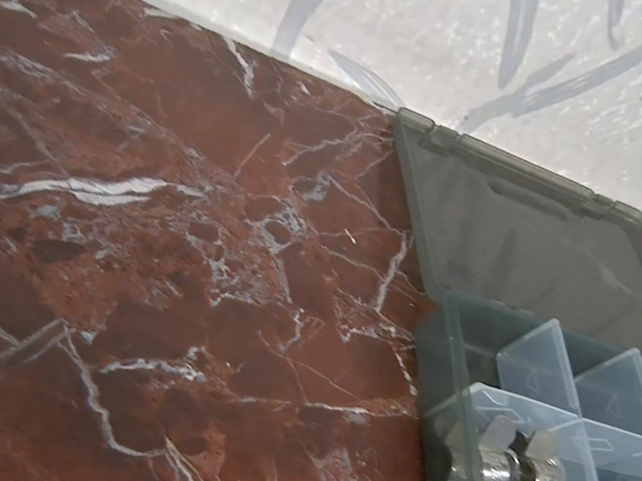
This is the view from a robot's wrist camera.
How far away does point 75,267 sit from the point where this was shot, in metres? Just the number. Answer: 0.29
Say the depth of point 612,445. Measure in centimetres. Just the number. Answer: 35
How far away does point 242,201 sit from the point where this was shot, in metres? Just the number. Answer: 0.37
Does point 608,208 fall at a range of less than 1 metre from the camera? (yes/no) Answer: yes
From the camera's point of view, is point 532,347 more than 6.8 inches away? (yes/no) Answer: yes
